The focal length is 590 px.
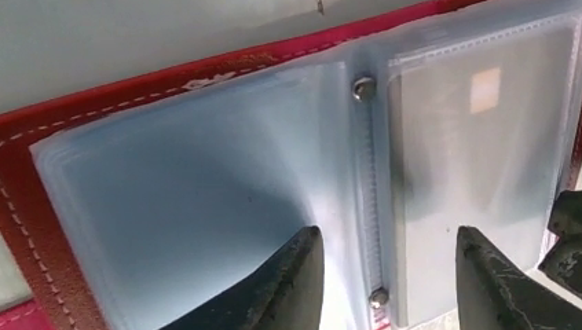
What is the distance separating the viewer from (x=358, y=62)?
135 millimetres

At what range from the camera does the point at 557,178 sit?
0.569 ft

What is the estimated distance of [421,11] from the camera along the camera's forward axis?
0.140m

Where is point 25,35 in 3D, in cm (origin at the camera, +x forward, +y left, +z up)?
(10.9, 4.4, 2.2)

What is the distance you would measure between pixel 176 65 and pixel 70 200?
0.108ft

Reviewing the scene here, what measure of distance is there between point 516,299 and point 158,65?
8.0 cm

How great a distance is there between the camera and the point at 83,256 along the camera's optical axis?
129 mm

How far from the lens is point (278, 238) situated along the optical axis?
0.485ft

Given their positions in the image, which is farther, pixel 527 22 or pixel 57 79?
pixel 527 22

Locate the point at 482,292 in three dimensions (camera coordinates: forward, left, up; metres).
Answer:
(0.098, -0.033, -0.022)

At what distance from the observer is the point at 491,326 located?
87 millimetres

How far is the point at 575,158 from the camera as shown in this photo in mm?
195

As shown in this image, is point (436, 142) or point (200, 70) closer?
point (200, 70)

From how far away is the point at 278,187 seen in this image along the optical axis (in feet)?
0.464

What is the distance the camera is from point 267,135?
13.4 centimetres

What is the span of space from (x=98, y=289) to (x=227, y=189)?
34mm

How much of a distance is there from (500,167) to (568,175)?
0.123ft

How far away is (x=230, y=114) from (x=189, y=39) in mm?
17

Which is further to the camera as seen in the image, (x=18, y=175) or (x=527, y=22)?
(x=527, y=22)

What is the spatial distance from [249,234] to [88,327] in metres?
0.039

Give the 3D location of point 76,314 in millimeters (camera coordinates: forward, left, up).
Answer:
(134, 44, -32)
